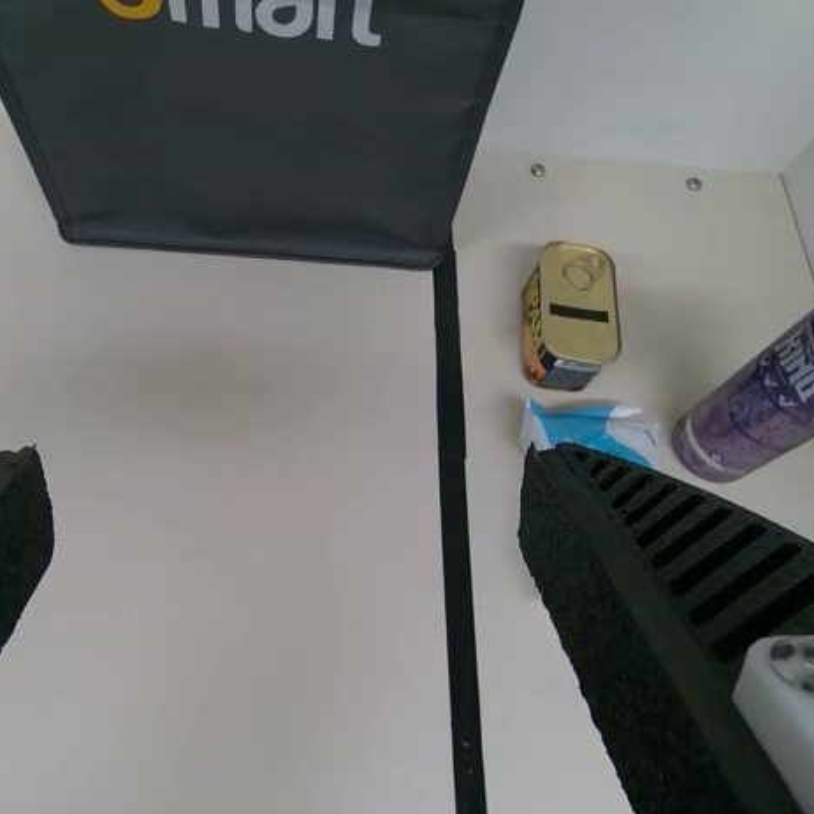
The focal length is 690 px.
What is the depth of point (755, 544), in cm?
8.1
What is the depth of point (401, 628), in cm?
42.2
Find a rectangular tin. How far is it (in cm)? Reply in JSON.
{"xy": [577, 315], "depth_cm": 47.3}
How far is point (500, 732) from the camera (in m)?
0.400
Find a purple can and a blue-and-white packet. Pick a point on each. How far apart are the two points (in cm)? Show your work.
Purple can: pixel (788, 392), depth ≈ 38.1 cm
Blue-and-white packet: pixel (598, 429), depth ≈ 43.8 cm
Gap across the image ≈ 8.8 cm
Depth gap = 43.8 - 38.1 = 5.7 cm
Total distance = √(gap across the image² + depth gap²) = √(8.8² + 5.7²) = 10.5 cm
